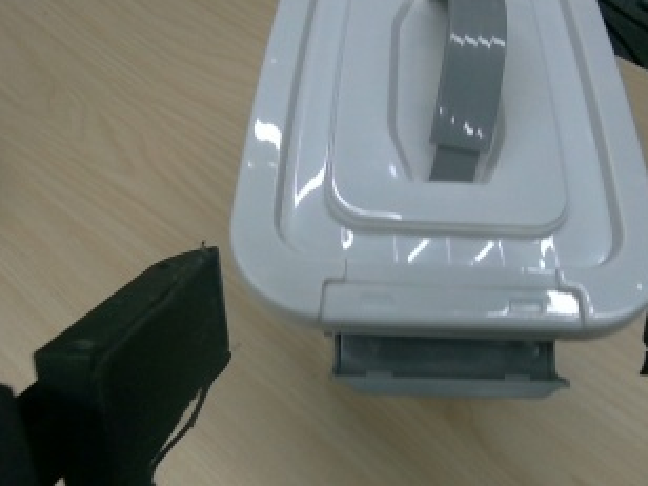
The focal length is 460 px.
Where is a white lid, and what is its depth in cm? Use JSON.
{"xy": [508, 255], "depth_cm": 17.4}
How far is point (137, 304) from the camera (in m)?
0.066
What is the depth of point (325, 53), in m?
0.217
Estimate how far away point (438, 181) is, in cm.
18.6
